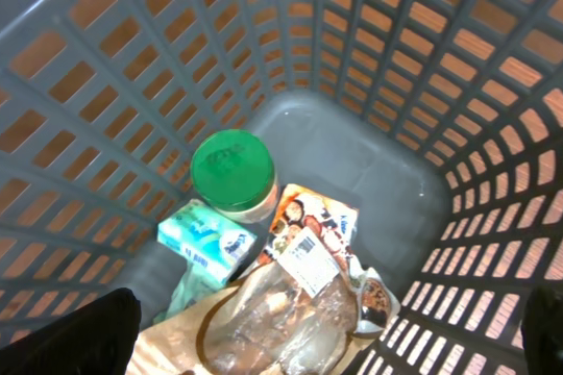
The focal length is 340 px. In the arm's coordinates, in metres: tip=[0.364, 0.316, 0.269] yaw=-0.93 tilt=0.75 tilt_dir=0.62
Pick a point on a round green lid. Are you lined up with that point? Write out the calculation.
Round green lid: at (230, 163)
Going straight down, the gripper lands at: (312, 296)
Gap right in the picture ≈ -0.069 m
Gap up in the picture ≈ 0.105 m
Picture right, in the arm's axes = (cos(yaw), sin(yaw)) = (cos(-0.93), sin(-0.93)) = (0.598, -0.802)
Picture up, in the arm's axes = (-sin(yaw), cos(yaw)) = (0.802, 0.598)
Move = gap right × picture right + gap up × picture up = -0.069 × (0.598, -0.802) + 0.105 × (0.802, 0.598) = (0.043, 0.118) m
Goal = tip + move = (0.364, 0.316) + (0.043, 0.118) = (0.407, 0.434) m
Distance to move = √(0.043² + 0.118²) = 0.126 m
Lined up (within 0.02 m)? 0.126 ≥ 0.02, so no
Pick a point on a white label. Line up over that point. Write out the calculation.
White label: at (308, 261)
Going straight down, the gripper lands at: (312, 296)
Gap right in the picture ≈ -0.004 m
Gap up in the picture ≈ 0.029 m
Picture right, in the arm's axes = (cos(yaw), sin(yaw)) = (cos(-0.93), sin(-0.93)) = (0.598, -0.802)
Picture up, in the arm's axes = (-sin(yaw), cos(yaw)) = (0.802, 0.598)
Move = gap right × picture right + gap up × picture up = -0.004 × (0.598, -0.802) + 0.029 × (0.802, 0.598) = (0.021, 0.021) m
Goal = tip + move = (0.364, 0.316) + (0.021, 0.021) = (0.385, 0.337) m
Distance to move = √(0.021² + 0.021²) = 0.030 m
Already lined up (within 0.02 m)? 0.030 ≥ 0.02, so no
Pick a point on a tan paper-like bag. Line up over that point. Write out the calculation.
Tan paper-like bag: at (168, 345)
Going straight down, the gripper lands at: (312, 296)
Gap right in the picture ≈ -0.112 m
Gap up in the picture ≈ -0.038 m
Picture right, in the arm's axes = (cos(yaw), sin(yaw)) = (cos(-0.93), sin(-0.93)) = (0.598, -0.802)
Picture up, in the arm's axes = (-sin(yaw), cos(yaw)) = (0.802, 0.598)
Move = gap right × picture right + gap up × picture up = -0.112 × (0.598, -0.802) + (-0.038) × (0.802, 0.598) = (-0.097, 0.067) m
Goal = tip + move = (0.364, 0.316) + (-0.097, 0.067) = (0.267, 0.383) m
Distance to move = √((-0.097)² + 0.067²) = 0.118 m
Already lined up (within 0.02 m)? 0.118 ≥ 0.02, so no
